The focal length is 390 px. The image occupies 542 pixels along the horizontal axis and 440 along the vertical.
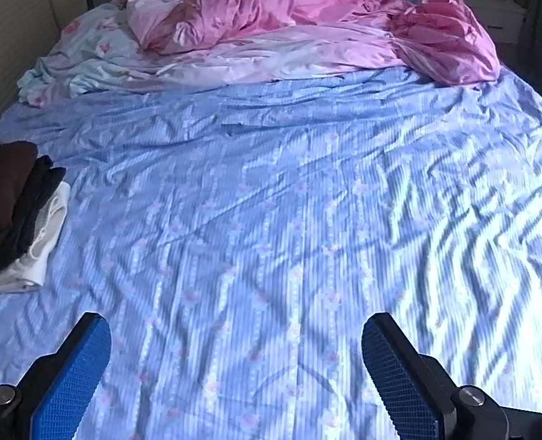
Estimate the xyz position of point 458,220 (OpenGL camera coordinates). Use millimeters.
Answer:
(316, -2, -596)

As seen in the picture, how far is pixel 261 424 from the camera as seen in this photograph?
430 millimetres

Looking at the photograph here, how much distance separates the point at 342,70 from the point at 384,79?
4.17 inches

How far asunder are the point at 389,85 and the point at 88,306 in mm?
793

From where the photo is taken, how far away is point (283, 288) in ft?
1.782

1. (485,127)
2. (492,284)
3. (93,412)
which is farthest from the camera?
(485,127)

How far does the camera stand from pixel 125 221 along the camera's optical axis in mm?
642

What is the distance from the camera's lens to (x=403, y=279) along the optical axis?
1.765 ft

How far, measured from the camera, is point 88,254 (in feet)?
1.959

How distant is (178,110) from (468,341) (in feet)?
2.349

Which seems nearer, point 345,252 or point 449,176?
point 345,252

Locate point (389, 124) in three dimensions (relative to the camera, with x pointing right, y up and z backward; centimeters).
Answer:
(24.7, 19.4, -75.4)

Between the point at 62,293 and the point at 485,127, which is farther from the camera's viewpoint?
the point at 485,127

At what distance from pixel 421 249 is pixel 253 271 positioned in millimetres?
259

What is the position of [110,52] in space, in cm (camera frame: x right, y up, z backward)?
(-49.2, 52.3, -104.5)

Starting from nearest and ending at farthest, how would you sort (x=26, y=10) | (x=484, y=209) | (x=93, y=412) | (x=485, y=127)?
(x=93, y=412) < (x=484, y=209) < (x=485, y=127) < (x=26, y=10)

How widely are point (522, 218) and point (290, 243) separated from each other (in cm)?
42.2

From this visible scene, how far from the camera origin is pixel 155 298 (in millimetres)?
548

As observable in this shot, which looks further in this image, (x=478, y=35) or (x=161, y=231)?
(x=478, y=35)

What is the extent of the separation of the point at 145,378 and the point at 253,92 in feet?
2.085

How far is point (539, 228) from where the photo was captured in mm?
563

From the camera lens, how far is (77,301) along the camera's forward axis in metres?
0.547

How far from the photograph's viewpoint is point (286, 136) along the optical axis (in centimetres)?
74.4
